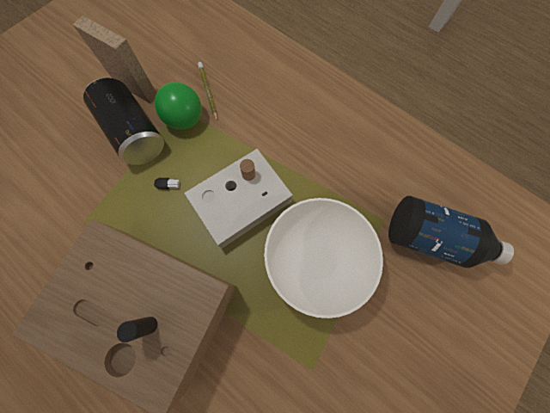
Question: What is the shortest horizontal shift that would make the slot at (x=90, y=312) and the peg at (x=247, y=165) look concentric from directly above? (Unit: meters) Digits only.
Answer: 0.240

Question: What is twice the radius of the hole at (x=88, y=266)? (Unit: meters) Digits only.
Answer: 0.009

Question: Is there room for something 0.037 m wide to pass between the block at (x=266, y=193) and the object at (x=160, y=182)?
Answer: no

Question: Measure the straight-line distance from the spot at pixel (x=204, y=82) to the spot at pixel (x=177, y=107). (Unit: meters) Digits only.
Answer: 0.109

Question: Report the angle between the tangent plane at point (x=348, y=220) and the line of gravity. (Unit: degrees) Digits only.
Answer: 26

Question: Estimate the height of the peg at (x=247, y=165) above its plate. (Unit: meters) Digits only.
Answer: 0.029

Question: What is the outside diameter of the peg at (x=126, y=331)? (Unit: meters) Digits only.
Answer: 0.017

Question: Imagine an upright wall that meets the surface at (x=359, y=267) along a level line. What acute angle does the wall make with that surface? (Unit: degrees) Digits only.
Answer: 39

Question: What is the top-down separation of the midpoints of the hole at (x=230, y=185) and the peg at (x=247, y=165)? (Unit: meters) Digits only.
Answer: 0.030

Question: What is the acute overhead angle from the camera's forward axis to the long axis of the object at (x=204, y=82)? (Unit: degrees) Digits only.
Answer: 21

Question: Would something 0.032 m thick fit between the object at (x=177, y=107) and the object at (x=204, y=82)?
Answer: no

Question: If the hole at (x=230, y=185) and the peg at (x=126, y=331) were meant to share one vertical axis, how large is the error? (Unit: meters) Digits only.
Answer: 0.189

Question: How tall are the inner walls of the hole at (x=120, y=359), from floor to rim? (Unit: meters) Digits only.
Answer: 0.012

